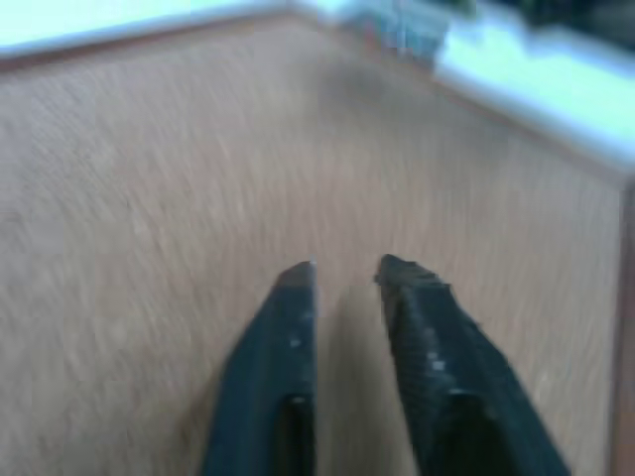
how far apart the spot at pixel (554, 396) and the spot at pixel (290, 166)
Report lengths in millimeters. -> 121mm
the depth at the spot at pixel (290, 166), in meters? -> 0.159m
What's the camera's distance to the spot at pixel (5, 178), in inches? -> 4.9in
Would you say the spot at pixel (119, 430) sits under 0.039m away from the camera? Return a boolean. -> False
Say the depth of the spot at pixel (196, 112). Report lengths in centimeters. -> 17.5cm
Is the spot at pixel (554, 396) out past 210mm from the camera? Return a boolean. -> False
